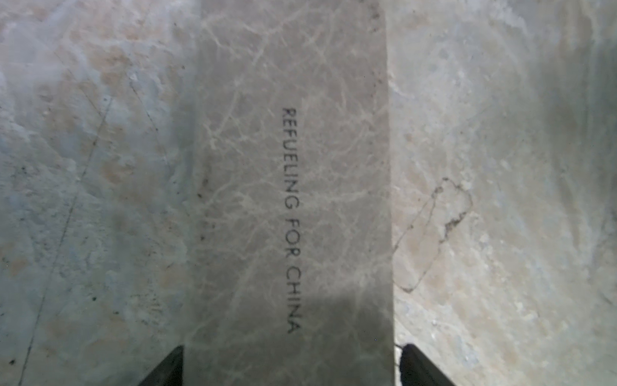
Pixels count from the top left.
quick q: the spot at pixel (444, 71) under 3 inches from the cam?
=> No
Out of the spot at pixel (138, 355) and the spot at pixel (510, 214), which is closer in?
=> The spot at pixel (138, 355)
the camera and the spot at pixel (393, 7) more than 4 inches apart?
=> Yes
Depth reading at the spot at pixel (568, 275)?
=> Roughly 5.0 inches
Under 11 inches from the camera, the spot at pixel (469, 359)?
=> Yes
